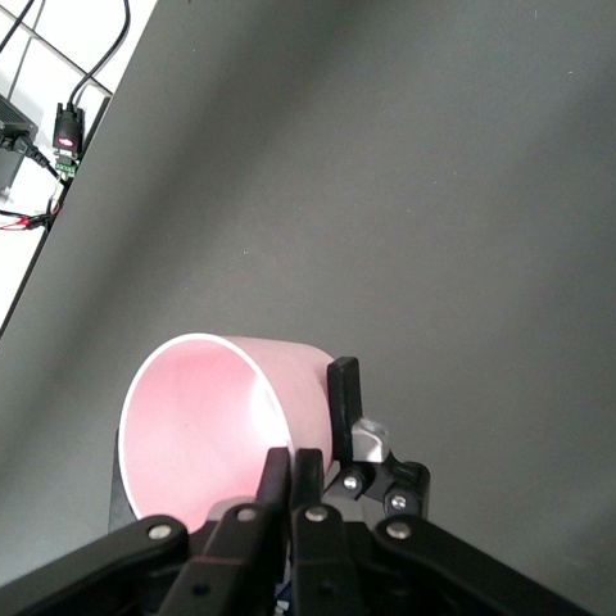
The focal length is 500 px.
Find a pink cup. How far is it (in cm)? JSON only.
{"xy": [212, 401], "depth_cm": 21.8}
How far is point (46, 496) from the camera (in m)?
0.865
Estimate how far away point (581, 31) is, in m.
0.474
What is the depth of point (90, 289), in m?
0.703
